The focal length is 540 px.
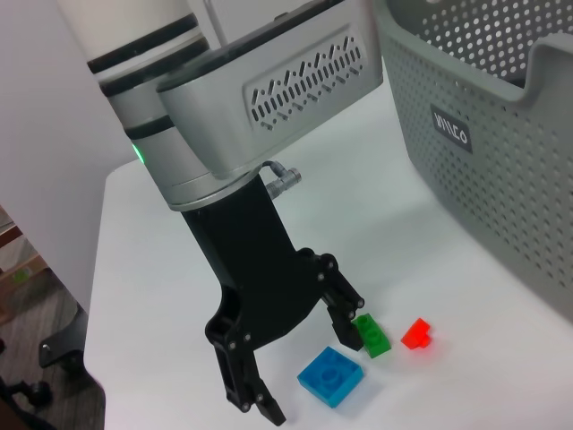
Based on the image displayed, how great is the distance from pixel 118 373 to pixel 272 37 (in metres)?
0.321

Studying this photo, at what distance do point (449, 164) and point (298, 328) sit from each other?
0.169m

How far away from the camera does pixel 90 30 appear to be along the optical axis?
0.242m

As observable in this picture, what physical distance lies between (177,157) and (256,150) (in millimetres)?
39

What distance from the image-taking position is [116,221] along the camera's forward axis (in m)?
0.657

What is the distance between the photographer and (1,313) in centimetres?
192.3

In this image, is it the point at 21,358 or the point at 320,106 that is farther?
the point at 21,358

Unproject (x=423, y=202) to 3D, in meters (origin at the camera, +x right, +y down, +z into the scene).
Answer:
(0.118, -0.015, 0.488)

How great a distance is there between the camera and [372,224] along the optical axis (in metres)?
0.488

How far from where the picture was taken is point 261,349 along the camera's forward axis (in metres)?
0.415

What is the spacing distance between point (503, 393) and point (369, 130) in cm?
36.7

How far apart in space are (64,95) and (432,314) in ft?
1.864

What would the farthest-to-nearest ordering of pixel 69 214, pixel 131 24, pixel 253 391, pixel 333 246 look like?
pixel 69 214, pixel 333 246, pixel 253 391, pixel 131 24

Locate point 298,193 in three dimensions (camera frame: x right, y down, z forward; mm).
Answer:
(7, -26, 569)

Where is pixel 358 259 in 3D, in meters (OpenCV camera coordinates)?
(0.056, 0.035, 0.458)

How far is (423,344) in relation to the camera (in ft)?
1.184

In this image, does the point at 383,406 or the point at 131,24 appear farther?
the point at 383,406

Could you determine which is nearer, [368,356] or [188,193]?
[188,193]

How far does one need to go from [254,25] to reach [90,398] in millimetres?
1105

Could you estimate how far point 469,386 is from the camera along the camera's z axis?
33.4cm

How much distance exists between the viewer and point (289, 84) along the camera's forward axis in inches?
10.00

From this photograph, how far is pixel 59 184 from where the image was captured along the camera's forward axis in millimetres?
786

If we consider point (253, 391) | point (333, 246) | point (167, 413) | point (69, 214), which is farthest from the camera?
point (69, 214)
